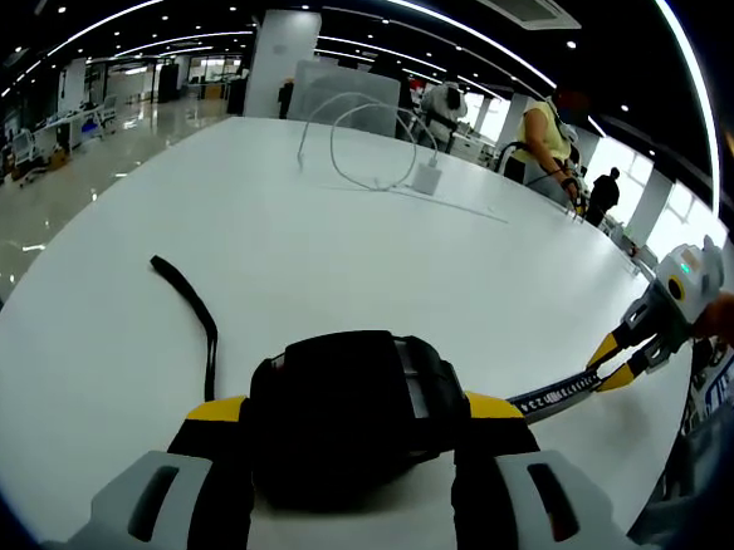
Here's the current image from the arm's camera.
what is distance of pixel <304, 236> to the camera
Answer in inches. roughly 10.7 in
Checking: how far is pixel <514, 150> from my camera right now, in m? roughly 1.275 m
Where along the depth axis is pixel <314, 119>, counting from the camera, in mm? roughly 918 mm
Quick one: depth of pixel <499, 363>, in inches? roughly 8.0 in
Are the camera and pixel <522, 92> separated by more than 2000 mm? yep
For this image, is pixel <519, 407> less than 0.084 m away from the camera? nope
